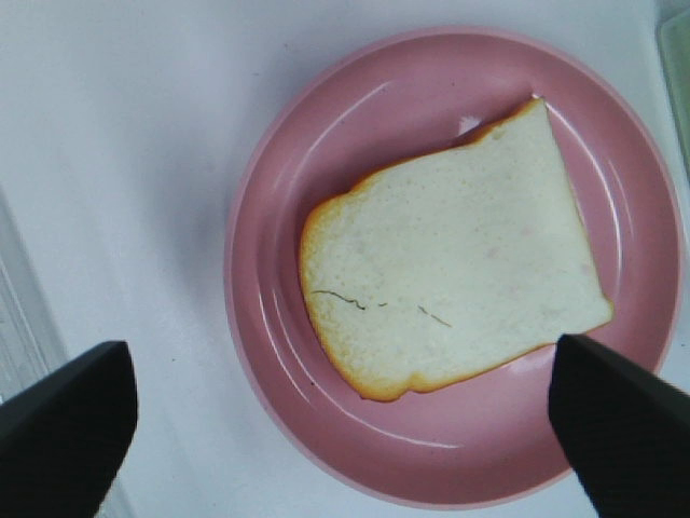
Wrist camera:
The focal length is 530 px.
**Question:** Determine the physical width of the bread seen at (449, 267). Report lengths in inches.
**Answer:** 5.1 inches

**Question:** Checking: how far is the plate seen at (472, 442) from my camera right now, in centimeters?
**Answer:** 26.7 centimeters

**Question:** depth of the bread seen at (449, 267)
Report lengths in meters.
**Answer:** 0.235 meters

